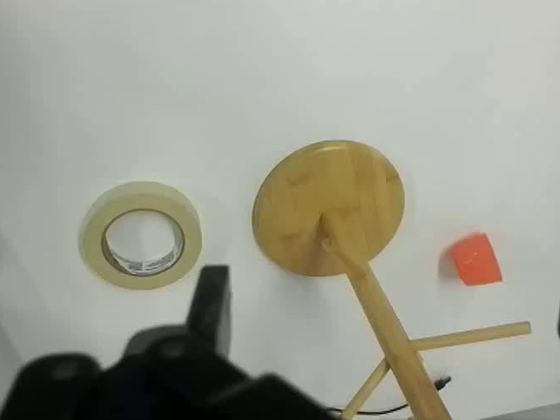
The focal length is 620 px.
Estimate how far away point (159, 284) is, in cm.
65.5
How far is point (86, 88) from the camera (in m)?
0.55
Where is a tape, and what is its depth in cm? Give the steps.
Pixel: (135, 195)
Endpoints: (80, 235), (201, 235)
Size in the image = 201 − 80 = 121 px
Physical size ≈ 11.9 cm
Depth = focal length × physical size ÷ size in the image = 620 × 11.9 ÷ 121 = 61.0 cm
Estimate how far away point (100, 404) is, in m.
0.11
